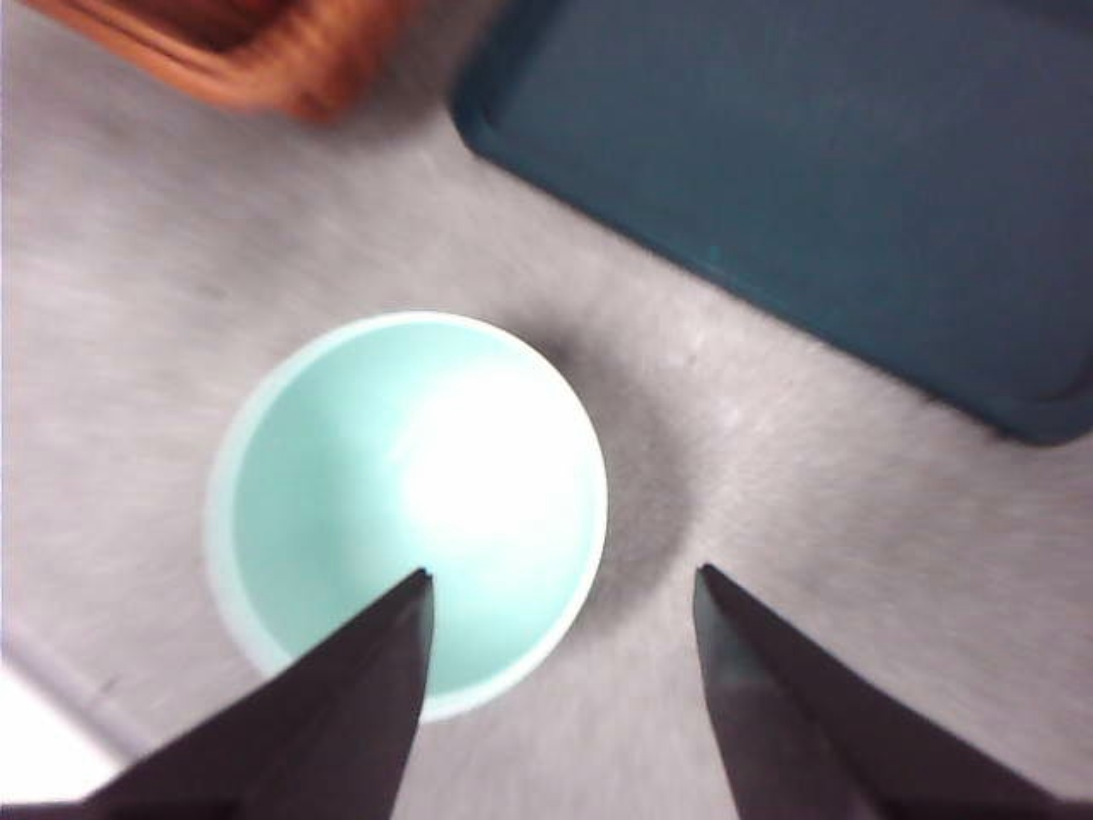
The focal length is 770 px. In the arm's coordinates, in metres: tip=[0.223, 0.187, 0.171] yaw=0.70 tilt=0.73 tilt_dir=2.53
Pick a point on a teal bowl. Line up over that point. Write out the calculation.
Teal bowl: pixel (415, 439)
Where the gripper would land: (655, 634)
Gap right in the image ~ -0.085 m
Gap up in the image ~ 0.069 m
Image right, in the arm's axes = (cos(yaw), sin(yaw)) = (cos(0.70), sin(0.70)) = (0.765, 0.644)
Image up, in the arm's axes = (-sin(yaw), cos(yaw)) = (-0.644, 0.765)
Move = gap right * image right + gap up * image up = -0.085 * (0.765, 0.644) + 0.069 * (-0.644, 0.765) = (-0.109, -0.002) m
New position = tip + move = (0.223, 0.187) + (-0.109, -0.002) = (0.114, 0.185) m
Distance to move = sqrt((-0.109)**2 + (-0.002)**2) = 0.109 m
Lined up to begin with (within 0.02 m)? 0.109 >= 0.02, so no
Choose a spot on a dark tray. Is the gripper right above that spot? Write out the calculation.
Dark tray: pixel (871, 166)
Where the gripper would land: (655, 634)
Gap right in the image ~ 0.085 m
Gap up in the image ~ 0.165 m
Image right, in the arm's axes = (cos(yaw), sin(yaw)) = (cos(0.70), sin(0.70)) = (0.765, 0.644)
Image up, in the arm's axes = (-sin(yaw), cos(yaw)) = (-0.644, 0.765)
Move = gap right * image right + gap up * image up = 0.085 * (0.765, 0.644) + 0.165 * (-0.644, 0.765) = (-0.041, 0.181) m
New position = tip + move = (0.223, 0.187) + (-0.041, 0.181) = (0.182, 0.368) m
Distance to move = sqrt((-0.041)**2 + 0.181**2) = 0.186 m
Lined up (within 0.02 m)? 0.186 >= 0.02, so no
